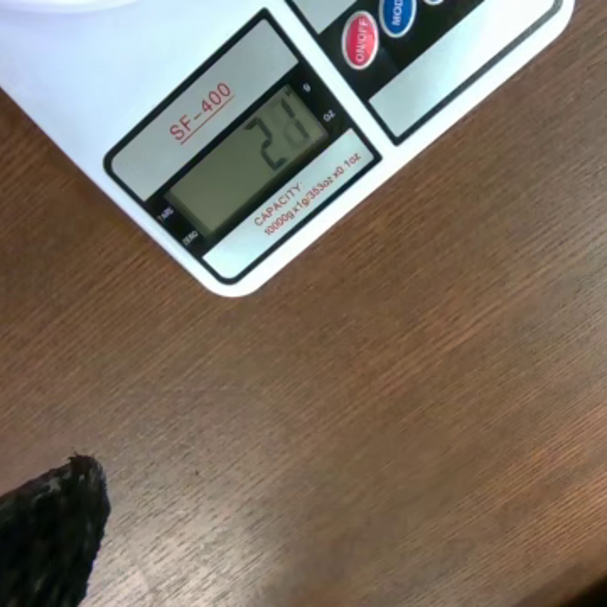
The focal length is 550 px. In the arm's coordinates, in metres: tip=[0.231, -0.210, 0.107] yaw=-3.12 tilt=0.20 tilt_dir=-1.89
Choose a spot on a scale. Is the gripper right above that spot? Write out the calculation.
Scale: pixel (86, 118)
Spot straight below the gripper: (349, 310)
Gap right in the picture ≈ -0.078 m
Gap up in the picture ≈ 0.068 m
Picture right, in the arm's axes = (cos(yaw), sin(yaw)) = (cos(-3.12), sin(-3.12)) = (-1.000, -0.022)
Picture up, in the arm's axes = (-sin(yaw), cos(yaw)) = (0.022, -1.000)
Move = gap right · picture right + gap up · picture up = -0.078 · (-1.000, -0.022) + 0.068 · (0.022, -1.000) = (0.079, -0.066) m
New position = tip + move = (0.231, -0.210) + (0.079, -0.066) = (0.310, -0.276) m
Distance to move = √(0.079² + (-0.066)²) = 0.103 m
Lined up (within 0.02 m)? 0.103 ≥ 0.02, so no
